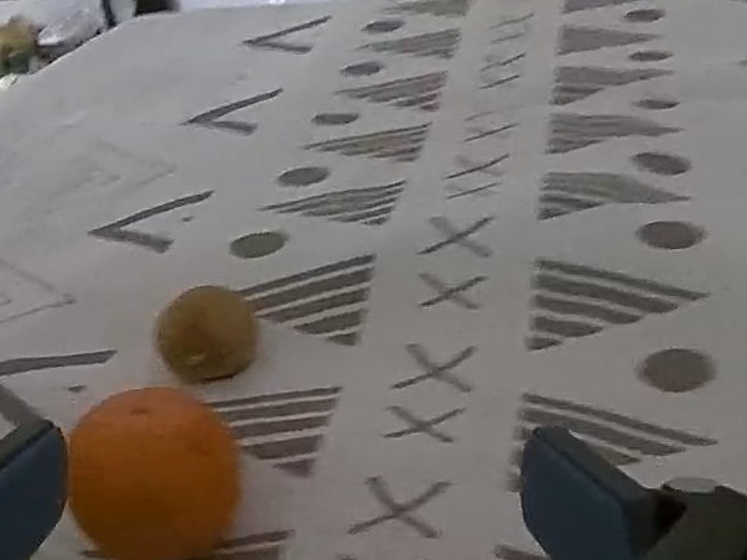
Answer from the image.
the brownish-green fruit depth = 24.8 centimetres
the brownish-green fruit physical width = 2.9 centimetres
